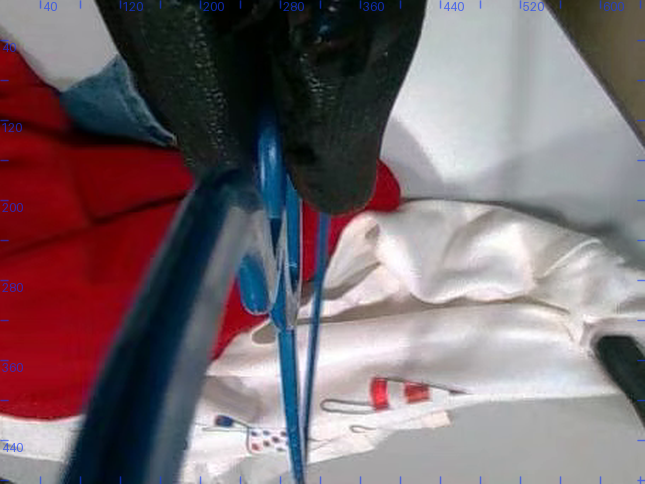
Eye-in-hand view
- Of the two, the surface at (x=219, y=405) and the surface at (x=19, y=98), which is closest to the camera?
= surface at (x=19, y=98)
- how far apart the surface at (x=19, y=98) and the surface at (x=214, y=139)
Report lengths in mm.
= 219
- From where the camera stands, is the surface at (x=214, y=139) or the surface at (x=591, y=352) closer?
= surface at (x=214, y=139)
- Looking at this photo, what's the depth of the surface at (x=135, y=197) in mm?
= 242
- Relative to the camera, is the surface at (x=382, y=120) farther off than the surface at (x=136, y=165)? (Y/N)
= N.
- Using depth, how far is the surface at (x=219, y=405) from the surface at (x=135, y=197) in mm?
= 137
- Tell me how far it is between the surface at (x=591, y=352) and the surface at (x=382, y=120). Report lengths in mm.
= 221
